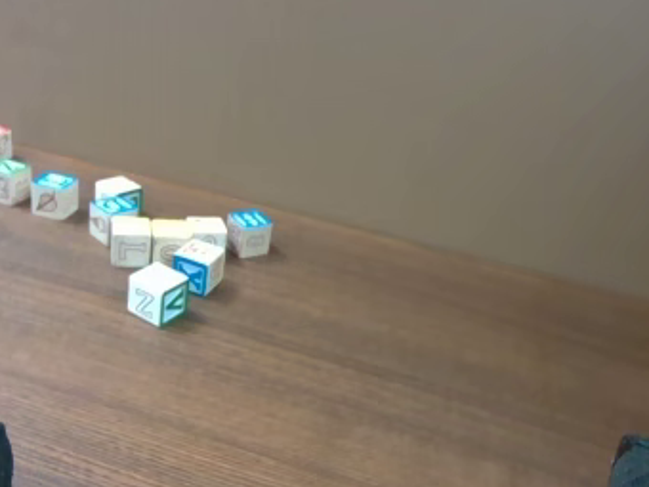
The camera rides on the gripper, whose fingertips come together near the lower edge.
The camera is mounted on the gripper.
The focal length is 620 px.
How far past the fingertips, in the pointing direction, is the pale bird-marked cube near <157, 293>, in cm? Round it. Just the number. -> 29
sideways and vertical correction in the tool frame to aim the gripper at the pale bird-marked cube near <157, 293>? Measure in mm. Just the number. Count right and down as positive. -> [-106, 138]
